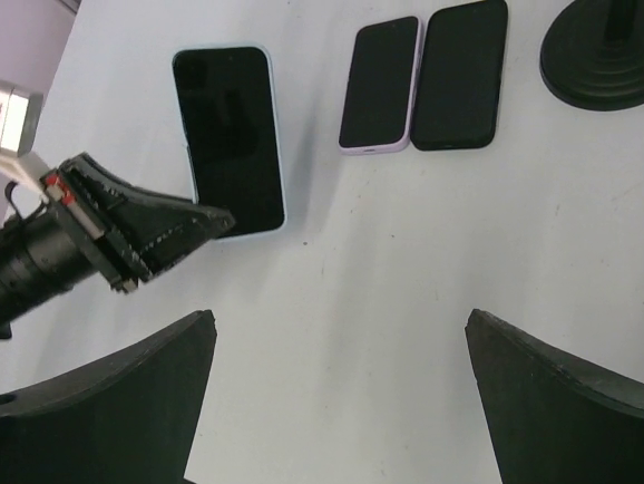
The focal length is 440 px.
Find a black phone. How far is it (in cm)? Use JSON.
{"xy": [459, 73], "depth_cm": 40.0}
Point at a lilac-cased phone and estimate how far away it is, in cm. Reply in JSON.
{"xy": [381, 84], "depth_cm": 43.3}
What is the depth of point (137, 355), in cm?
10.2
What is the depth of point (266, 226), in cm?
39.1
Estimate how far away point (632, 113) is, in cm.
33.7
